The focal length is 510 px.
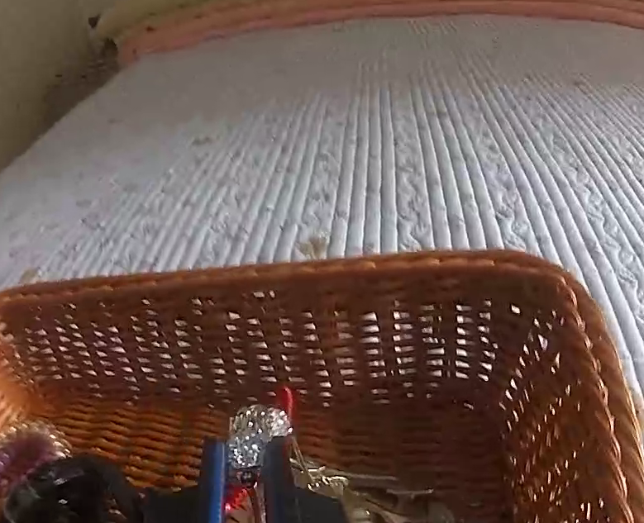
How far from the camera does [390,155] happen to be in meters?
0.400

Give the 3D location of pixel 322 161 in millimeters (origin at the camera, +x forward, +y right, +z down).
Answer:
(408, 1, -81)

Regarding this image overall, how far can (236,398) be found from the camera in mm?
213

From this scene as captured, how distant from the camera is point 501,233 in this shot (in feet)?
0.990

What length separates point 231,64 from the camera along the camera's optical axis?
718mm

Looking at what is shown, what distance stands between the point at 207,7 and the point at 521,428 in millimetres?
933

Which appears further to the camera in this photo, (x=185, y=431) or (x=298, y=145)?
(x=298, y=145)

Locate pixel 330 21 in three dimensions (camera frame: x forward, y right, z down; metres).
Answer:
(0.861, 0.028, -0.439)

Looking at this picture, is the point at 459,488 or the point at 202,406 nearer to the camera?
the point at 459,488

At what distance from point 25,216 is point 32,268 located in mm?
115

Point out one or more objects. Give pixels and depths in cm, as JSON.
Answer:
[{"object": "basket", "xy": [612, 423], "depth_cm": 12.3}, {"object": "ribbed bedspread", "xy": [536, 144], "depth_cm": 39.2}]

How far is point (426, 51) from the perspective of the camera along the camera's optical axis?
63.3cm

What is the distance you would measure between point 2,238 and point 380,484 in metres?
0.414

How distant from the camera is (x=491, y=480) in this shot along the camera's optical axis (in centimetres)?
16.9

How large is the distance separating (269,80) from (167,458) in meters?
0.523

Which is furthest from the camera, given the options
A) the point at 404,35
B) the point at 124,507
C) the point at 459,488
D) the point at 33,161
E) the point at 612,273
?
the point at 404,35

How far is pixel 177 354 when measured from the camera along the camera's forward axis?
0.694 ft

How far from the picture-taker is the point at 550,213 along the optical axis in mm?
313
